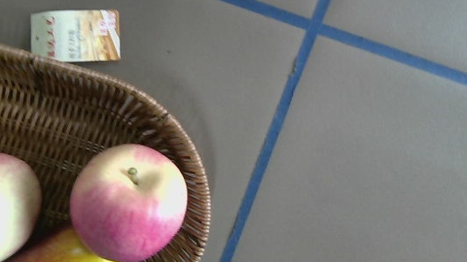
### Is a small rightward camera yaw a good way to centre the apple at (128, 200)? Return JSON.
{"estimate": "no"}

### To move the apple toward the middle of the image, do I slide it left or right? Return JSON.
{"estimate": "right"}

